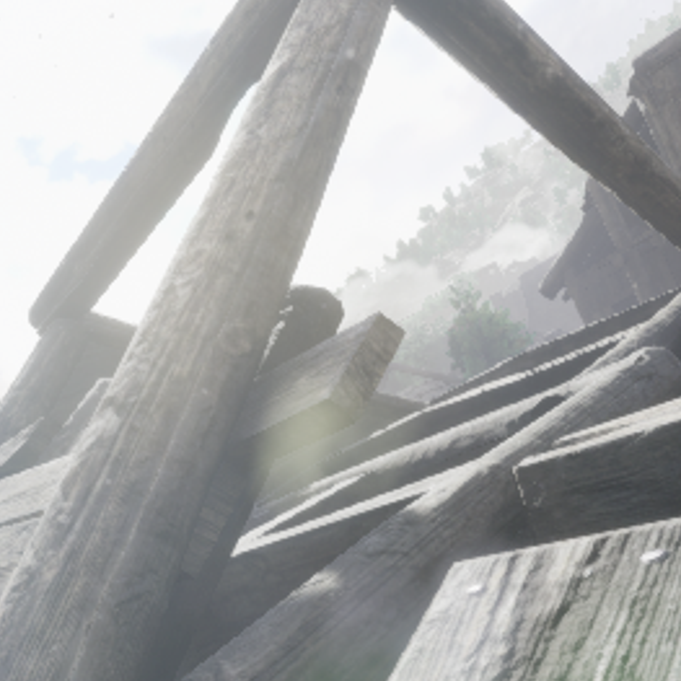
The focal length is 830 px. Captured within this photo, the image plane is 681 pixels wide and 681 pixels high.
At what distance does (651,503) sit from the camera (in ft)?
9.97

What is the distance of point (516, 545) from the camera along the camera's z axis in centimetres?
349

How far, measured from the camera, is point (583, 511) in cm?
321

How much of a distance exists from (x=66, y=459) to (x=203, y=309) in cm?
150

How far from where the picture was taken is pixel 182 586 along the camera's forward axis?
265 centimetres

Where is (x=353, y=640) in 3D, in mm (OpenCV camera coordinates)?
(39, 981, 2564)

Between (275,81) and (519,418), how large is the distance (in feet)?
8.76

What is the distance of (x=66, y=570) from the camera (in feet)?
7.09

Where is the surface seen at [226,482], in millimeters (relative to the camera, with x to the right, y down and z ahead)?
(-380, 485, 2738)

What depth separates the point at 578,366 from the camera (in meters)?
7.40

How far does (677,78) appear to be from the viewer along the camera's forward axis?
53.8 ft

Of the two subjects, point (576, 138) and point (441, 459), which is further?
point (576, 138)

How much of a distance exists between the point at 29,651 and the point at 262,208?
186 centimetres

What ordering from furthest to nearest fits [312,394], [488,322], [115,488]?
[488,322], [312,394], [115,488]

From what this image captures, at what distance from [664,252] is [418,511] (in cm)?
2009

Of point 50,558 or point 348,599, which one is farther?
point 348,599

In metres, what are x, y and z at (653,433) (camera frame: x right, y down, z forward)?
(1.15, 0.35, 3.00)

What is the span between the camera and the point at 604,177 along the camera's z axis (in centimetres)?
695

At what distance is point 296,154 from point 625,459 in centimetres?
176

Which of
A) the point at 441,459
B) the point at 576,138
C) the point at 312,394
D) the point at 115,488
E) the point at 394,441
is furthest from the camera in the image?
the point at 394,441

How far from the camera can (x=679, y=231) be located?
7639 millimetres

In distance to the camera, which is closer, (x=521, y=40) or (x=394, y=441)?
(x=521, y=40)

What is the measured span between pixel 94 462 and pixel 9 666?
66 cm
